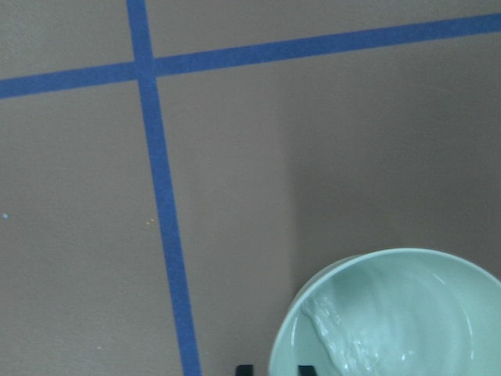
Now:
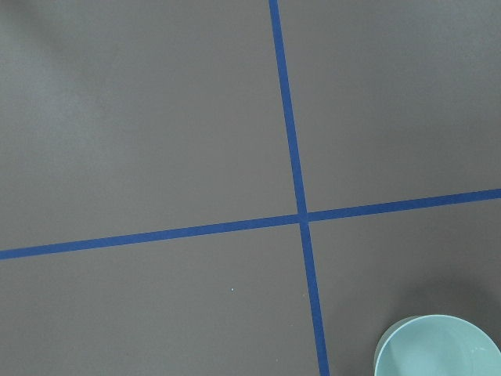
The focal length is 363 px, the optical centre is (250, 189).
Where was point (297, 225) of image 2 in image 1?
[135, 83]
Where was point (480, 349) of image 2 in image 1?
[479, 311]
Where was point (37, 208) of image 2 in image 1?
out of view
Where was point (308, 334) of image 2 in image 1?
[158, 297]
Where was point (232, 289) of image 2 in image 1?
[6, 217]
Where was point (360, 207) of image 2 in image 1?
[259, 45]
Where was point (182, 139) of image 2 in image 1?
out of view
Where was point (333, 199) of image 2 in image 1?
[206, 30]
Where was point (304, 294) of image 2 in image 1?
[150, 222]
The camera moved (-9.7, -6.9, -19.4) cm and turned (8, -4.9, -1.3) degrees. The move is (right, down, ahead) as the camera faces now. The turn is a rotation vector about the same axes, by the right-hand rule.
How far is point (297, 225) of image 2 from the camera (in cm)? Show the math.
Same point in image 1: (135, 83)
Lens distortion: small
Corrected for the turn = (135, 83) rotated by (-8, 4.9, 1.3) degrees = (173, 136)
Disparity in x = 173 - 297 = -124 px
Pixels from centre = 173 - 250 = -77 px
Depth = (focal length * move right - pixels from centre * move ahead) / disparity = (363 * (-9.7) - (-77) * (-19.4)) / (-124) = (-3521.1 - 1493.8) / (-124) = -5014.9 / (-124) = 40.4 cm
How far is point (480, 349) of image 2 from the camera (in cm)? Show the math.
Same point in image 1: (479, 311)
Lens distortion: small
Corrected for the turn = (479, 311) rotated by (-8, 4.9, 1.3) degrees = (538, 387)
Disparity in x = 538 - 480 = 58 px
Pixels from centre = 538 - 250 = 288 px
Depth = (focal length * move right - pixels from centre * move ahead) / disparity = (363 * (-9.7) - 288 * (-19.4)) / 58 = (-3521.1 - (-5587.2)) / 58 = 2066.1 / 58 = 35.6 cm
